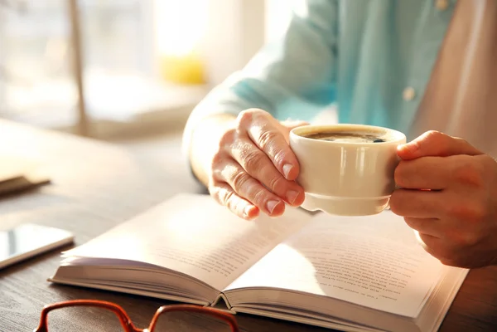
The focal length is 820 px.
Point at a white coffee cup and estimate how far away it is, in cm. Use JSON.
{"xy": [346, 168], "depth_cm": 64.9}
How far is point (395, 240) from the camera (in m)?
0.757
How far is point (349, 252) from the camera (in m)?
0.725
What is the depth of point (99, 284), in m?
0.709
